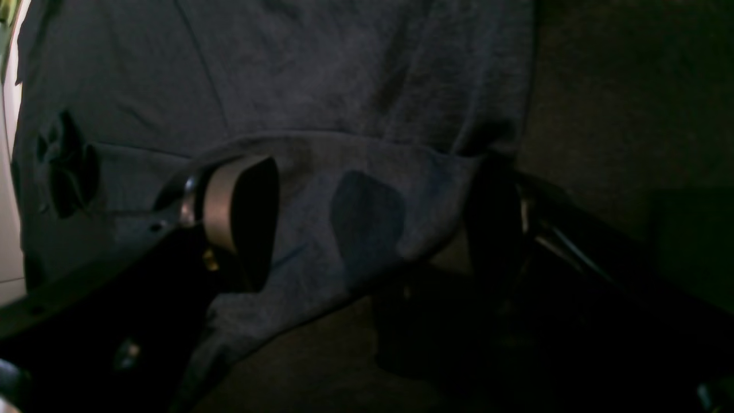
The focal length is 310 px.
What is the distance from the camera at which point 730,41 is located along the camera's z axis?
0.09 m
